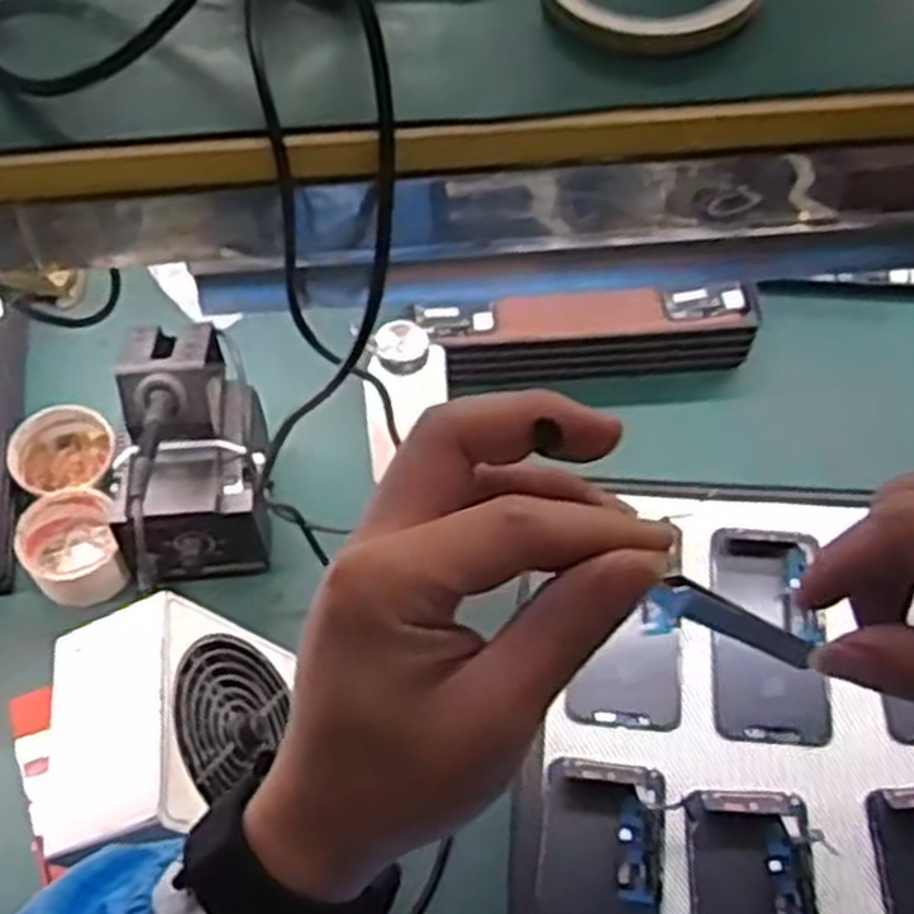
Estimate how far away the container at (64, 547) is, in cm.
85.7
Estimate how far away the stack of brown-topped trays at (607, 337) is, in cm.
92.3
